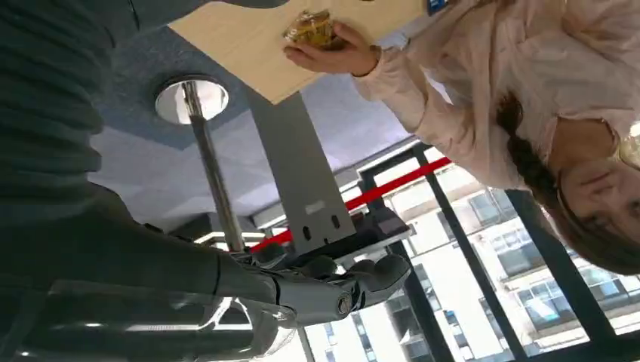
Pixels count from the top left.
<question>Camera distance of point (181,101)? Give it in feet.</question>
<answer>5.0</answer>
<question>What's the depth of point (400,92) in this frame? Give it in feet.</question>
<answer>1.9</answer>
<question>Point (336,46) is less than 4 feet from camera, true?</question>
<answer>yes</answer>
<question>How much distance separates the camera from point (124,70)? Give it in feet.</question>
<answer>4.2</answer>
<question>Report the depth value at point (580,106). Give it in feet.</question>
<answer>2.1</answer>
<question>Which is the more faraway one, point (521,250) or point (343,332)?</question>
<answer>point (343,332)</answer>
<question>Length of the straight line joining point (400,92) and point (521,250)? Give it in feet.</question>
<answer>8.9</answer>
